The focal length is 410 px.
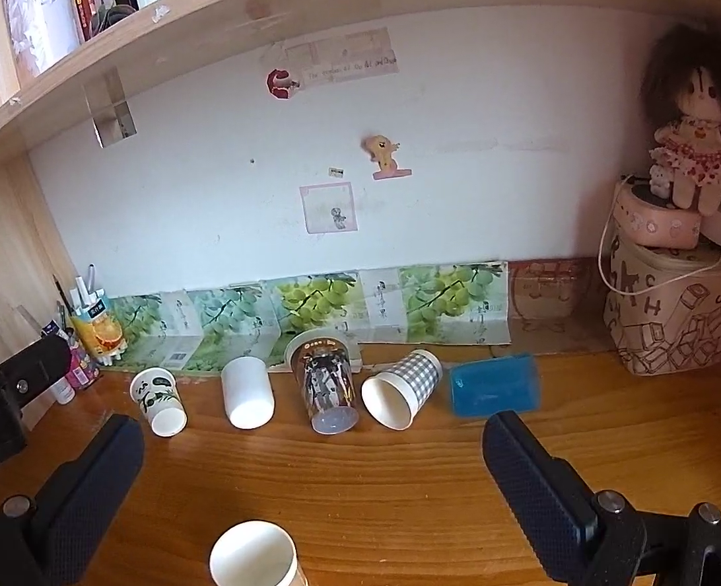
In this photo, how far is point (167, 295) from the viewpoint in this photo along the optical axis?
2.228 ft

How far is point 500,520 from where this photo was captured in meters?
0.336

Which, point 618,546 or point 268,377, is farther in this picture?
point 268,377

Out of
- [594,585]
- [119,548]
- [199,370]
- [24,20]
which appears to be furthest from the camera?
[199,370]

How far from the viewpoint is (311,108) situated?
47.9 cm

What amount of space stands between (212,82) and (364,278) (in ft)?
1.161

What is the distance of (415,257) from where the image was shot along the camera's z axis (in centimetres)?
56.9

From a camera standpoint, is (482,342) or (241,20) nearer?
(241,20)

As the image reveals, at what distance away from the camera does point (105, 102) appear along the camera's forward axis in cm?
40.9

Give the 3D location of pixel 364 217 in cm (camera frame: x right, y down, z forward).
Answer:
(0.6, -10.2, 55.1)

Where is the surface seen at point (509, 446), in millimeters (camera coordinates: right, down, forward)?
(40, 40, 97)

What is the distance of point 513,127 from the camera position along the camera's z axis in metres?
0.453

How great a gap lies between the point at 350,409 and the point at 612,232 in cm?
43.0

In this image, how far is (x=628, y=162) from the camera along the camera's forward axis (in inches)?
17.37

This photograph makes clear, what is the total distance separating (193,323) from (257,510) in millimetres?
413

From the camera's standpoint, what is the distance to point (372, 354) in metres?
0.593

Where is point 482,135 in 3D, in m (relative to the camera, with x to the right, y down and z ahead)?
(0.156, -0.194, 0.465)

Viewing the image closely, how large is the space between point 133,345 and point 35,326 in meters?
0.209

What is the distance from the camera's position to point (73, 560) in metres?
0.057

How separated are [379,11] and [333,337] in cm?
39.3

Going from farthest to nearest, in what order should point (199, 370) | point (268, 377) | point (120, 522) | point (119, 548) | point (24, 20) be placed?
1. point (199, 370)
2. point (268, 377)
3. point (120, 522)
4. point (119, 548)
5. point (24, 20)

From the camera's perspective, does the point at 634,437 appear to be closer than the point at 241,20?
No

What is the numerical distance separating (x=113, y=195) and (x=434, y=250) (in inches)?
20.76
